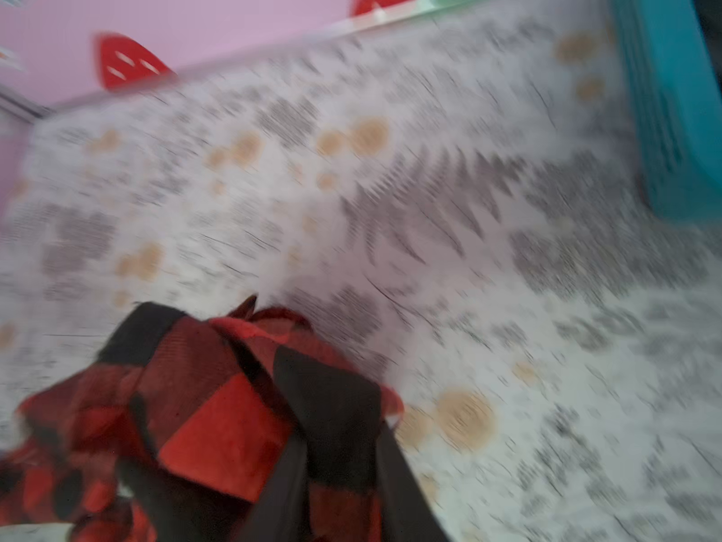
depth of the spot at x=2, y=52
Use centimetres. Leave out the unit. 41.9
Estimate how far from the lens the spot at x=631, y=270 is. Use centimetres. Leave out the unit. 21.4
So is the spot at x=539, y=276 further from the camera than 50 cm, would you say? no
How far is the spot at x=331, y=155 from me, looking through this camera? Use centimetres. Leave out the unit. 30.2
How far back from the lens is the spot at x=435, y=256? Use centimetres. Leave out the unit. 25.3
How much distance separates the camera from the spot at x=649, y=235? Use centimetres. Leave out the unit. 21.5
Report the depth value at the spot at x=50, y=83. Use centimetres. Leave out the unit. 47.1
